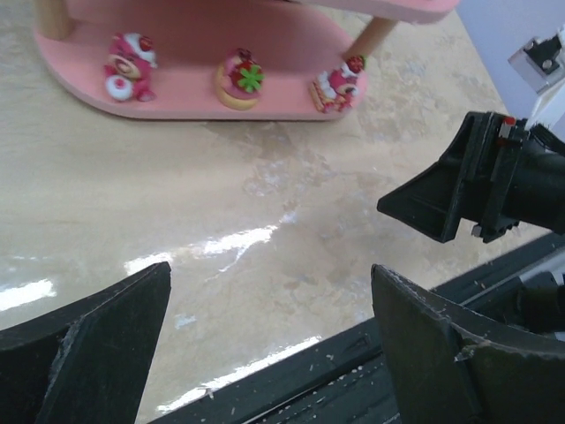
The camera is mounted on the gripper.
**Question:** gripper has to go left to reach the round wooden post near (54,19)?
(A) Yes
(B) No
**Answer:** A

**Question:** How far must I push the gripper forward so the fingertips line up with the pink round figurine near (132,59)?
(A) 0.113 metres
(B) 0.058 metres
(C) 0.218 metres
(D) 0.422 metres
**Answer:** C

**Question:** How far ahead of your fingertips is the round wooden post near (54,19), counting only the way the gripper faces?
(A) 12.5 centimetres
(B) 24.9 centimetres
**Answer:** B

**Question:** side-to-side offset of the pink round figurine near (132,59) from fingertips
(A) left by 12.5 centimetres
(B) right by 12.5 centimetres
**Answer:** A

